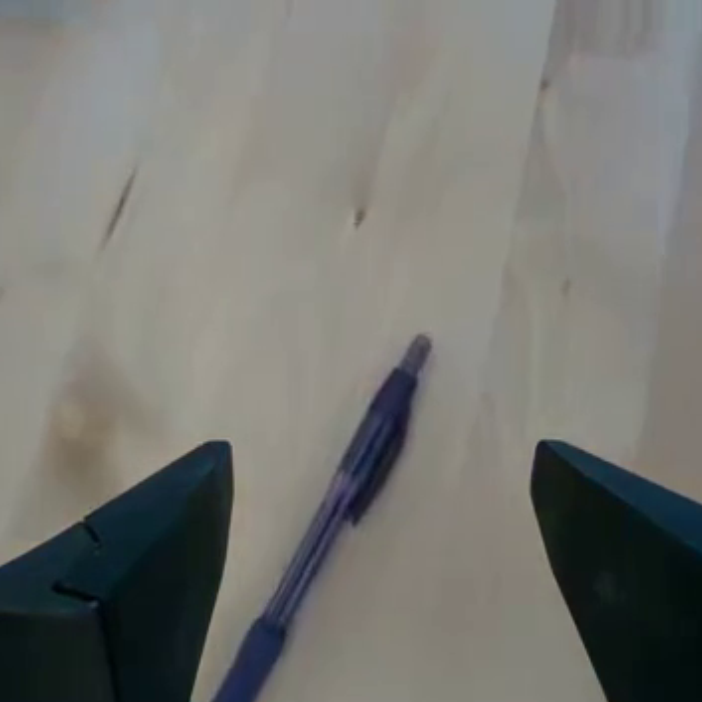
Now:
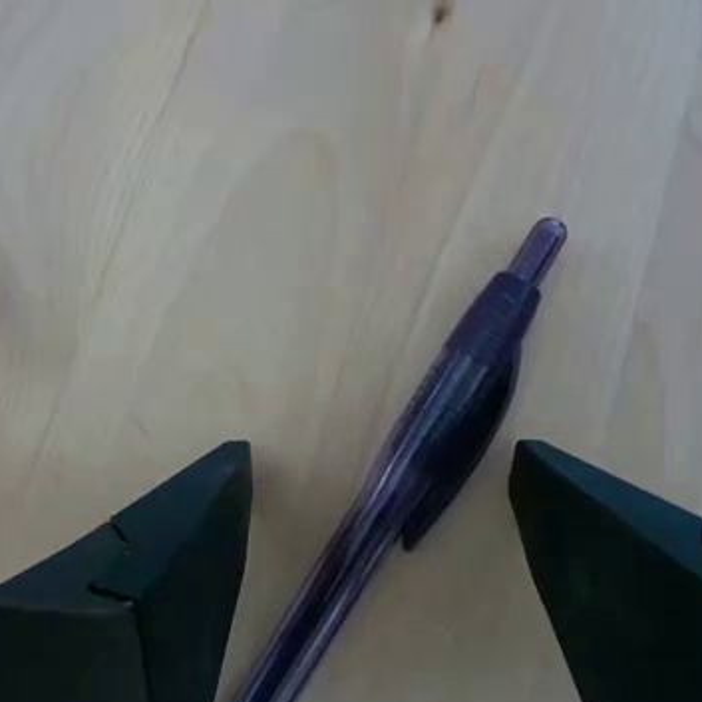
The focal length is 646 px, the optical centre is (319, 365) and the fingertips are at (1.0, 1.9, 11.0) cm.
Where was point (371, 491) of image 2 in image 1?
[331, 491]
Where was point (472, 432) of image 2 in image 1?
[384, 459]
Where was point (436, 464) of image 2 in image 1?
[366, 476]
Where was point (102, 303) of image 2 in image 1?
[183, 400]
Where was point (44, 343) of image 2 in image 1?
[152, 423]
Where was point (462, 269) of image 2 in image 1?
[375, 368]
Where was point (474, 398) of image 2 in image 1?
[384, 440]
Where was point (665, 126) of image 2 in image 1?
[495, 273]
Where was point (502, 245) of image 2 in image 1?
[396, 352]
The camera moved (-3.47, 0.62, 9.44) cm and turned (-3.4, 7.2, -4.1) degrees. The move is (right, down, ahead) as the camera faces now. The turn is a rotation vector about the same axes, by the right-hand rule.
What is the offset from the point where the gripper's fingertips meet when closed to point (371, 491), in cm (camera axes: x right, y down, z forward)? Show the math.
Match in image 1: (331, 491)
Lens distortion: small
With the camera's turn undone = (331, 491) rotated by (3.4, -7.2, 4.1) degrees = (242, 450)
Disparity in x = 242 - 371 = -129 px
Pixels from centre = 242 - 319 = -77 px
Depth = (focal length × move right - pixels from centre × move ahead) / disparity = (646 × (-3.47) - (-77) × 9.44) / (-129) = (-2241.62 - (-726.88)) / (-129) = -1514.74 / (-129) = 11.7 cm
Right of the camera = (x - centre x) × depth / focal length = (371 - 319) × 11.7 / 646 = 0.9 cm
Down from the camera = (y - centre y) × depth / focal length = (491 - 365) × 11.7 / 646 = 2.3 cm
Offset = (right, down, depth) - fingertips = (0.9, 2.3, 11.7) - (1.0, 1.9, 11.0) = (-0.1, 0.4, 0.7) cm
Would closing now pinch that exact spot? maybe
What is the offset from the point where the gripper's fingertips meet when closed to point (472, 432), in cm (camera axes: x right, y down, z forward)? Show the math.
Match in image 1: (384, 459)
Lens distortion: small
With the camera's turn undone = (384, 459) rotated by (3.4, -7.2, 4.1) degrees = (297, 421)
Disparity in x = 297 - 472 = -175 px
Pixels from centre = 297 - 319 = -22 px
Depth = (focal length × move right - pixels from centre × move ahead) / disparity = (646 × (-3.47) - (-22) × 9.44) / (-175) = (-2241.62 - (-207.68)) / (-175) = -2033.94 / (-175) = 11.6 cm
Right of the camera = (x - centre x) × depth / focal length = (472 - 319) × 11.6 / 646 = 2.7 cm
Down from the camera = (y - centre y) × depth / focal length = (432 - 365) × 11.6 / 646 = 1.2 cm
Offset = (right, down, depth) - fingertips = (2.7, 1.2, 11.6) - (1.0, 1.9, 11.0) = (1.7, -0.7, 0.6) cm
Would closing now pinch that exact spot? maybe
